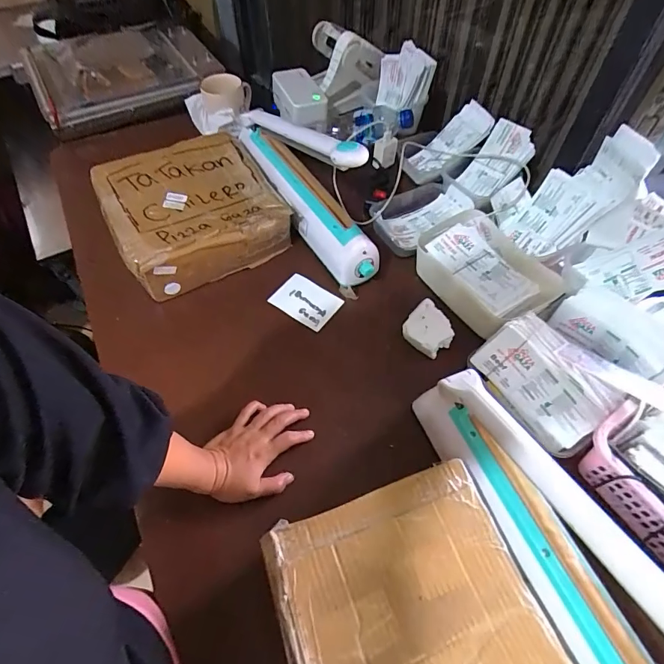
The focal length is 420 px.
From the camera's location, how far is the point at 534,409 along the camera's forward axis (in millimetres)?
546

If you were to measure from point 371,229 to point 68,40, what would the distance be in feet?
3.078

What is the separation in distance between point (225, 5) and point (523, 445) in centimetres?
162.7

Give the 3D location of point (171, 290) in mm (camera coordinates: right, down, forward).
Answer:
(-254, -67, 667)

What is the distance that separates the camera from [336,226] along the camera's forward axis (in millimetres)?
673

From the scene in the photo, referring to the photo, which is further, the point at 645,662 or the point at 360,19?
the point at 360,19

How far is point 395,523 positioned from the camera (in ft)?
1.410

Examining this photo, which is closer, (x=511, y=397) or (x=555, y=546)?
(x=555, y=546)

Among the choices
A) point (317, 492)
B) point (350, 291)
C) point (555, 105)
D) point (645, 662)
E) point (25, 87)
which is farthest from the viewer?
point (25, 87)

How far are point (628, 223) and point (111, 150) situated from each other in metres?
0.935

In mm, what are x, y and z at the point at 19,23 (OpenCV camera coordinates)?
(-777, -766, 1037)

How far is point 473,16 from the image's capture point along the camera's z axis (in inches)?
35.48

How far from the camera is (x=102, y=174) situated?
684 millimetres

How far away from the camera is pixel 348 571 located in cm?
40.8

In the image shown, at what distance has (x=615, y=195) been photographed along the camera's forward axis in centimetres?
63.9

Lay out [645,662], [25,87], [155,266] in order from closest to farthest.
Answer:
[645,662] → [155,266] → [25,87]

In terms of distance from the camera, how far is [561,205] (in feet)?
2.151

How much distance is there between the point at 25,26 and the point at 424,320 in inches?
48.36

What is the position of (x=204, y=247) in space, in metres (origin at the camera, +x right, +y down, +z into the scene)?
(-0.192, -0.128, 0.635)

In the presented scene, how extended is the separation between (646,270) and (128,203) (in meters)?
0.777

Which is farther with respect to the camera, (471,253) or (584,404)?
(471,253)

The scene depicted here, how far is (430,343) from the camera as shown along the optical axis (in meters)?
0.614

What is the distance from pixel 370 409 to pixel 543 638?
0.303 metres
